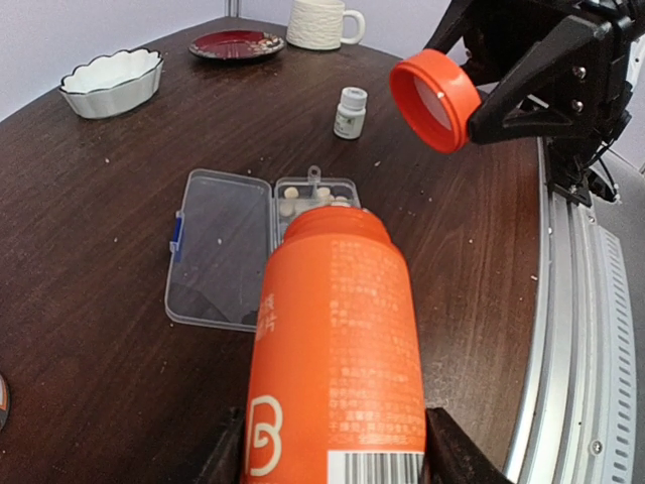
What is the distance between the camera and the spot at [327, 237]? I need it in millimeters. 103 millimeters.
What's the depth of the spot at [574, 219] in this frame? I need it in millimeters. Roughly 331 millimeters from the viewpoint.
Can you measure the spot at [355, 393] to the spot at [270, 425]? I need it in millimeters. roughly 22 millimeters
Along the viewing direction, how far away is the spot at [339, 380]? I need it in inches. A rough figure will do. Somewhere near 3 inches.
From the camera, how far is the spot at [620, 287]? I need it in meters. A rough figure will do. The camera is 0.27 meters from the spot at [620, 287].
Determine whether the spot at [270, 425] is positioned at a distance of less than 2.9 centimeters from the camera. no
